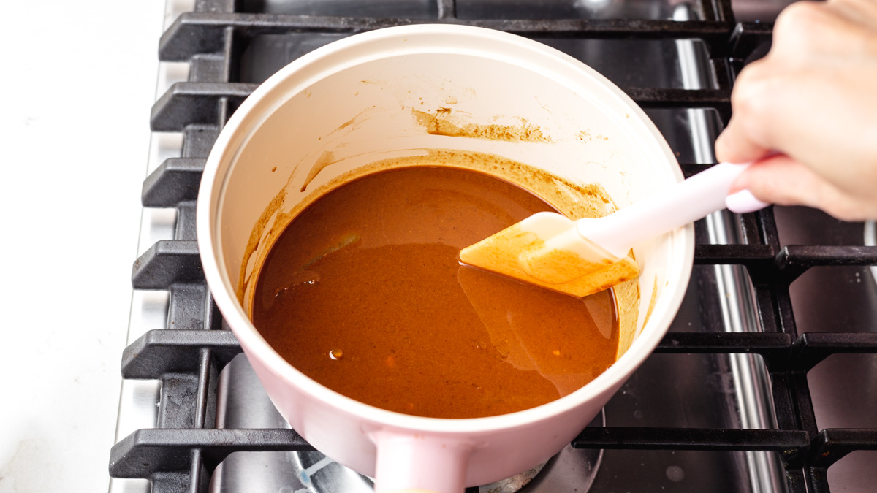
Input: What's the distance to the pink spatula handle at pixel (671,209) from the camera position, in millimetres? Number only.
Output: 331
